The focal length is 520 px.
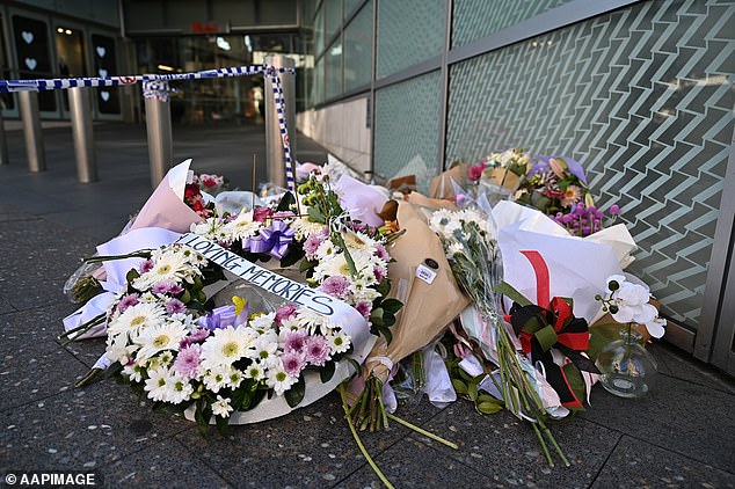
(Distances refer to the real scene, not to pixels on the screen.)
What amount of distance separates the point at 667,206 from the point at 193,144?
39.1ft

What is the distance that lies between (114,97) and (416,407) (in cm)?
2196

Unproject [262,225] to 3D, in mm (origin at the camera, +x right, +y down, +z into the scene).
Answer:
(-418, -76, 2070)

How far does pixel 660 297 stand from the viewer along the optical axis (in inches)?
95.3

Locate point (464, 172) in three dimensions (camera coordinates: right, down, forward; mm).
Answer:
(624, -467, 3350)

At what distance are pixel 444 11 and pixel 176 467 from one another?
448 centimetres

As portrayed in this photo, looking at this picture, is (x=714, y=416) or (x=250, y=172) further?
(x=250, y=172)

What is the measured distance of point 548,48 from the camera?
3266 millimetres

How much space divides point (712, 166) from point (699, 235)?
294 mm

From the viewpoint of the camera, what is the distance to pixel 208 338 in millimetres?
1555

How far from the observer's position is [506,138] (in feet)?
12.6

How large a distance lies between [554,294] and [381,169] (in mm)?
5492

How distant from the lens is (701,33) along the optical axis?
7.25 ft

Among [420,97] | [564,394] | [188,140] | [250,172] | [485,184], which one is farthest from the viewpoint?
[188,140]

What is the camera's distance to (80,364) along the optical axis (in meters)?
1.98

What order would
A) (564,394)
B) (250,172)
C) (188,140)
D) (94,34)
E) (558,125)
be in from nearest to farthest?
(564,394) → (558,125) → (250,172) → (188,140) → (94,34)

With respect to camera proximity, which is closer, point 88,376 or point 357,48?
point 88,376

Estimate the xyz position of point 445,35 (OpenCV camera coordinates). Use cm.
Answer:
(71, -191, 475)

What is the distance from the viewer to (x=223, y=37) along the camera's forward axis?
22531 millimetres

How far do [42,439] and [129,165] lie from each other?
762 cm

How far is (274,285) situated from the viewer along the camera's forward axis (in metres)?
1.78

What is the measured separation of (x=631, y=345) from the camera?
1.78 m

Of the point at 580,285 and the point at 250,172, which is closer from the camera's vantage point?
the point at 580,285
